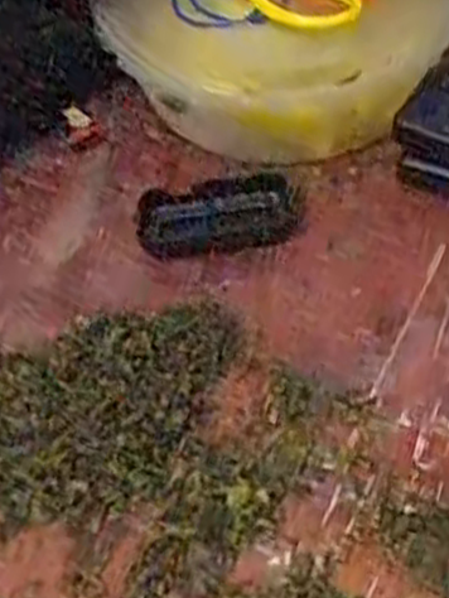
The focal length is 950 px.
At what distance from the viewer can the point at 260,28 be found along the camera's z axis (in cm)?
69.5

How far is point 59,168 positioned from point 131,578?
1.052 ft

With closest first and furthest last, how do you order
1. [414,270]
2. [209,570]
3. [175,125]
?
1. [209,570]
2. [414,270]
3. [175,125]

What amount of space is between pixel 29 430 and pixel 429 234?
296 millimetres

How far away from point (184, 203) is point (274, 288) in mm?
92

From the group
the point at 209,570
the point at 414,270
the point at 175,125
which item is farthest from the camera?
the point at 175,125

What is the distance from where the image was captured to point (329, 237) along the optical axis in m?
0.68

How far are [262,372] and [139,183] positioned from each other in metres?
0.18

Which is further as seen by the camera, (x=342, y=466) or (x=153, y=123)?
(x=153, y=123)

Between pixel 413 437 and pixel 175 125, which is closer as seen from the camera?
pixel 413 437

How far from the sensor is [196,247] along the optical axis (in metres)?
0.68

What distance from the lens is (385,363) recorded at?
605 millimetres

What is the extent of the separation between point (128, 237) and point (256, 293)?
10.6 centimetres

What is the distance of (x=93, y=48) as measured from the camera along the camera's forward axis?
2.321ft

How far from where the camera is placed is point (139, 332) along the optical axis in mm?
627

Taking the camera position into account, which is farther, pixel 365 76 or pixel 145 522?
pixel 365 76

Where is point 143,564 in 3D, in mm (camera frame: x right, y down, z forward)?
(-46, 150, 541)

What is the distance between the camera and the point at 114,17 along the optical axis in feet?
2.30

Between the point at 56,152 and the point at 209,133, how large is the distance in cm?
11.5

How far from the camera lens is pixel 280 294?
657mm

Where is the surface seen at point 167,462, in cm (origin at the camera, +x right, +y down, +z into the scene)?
(-3.4, 9.7, 56.9)

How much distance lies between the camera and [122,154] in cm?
72.0

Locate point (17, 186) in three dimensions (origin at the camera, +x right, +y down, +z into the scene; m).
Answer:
(-0.151, -0.083, 0.720)
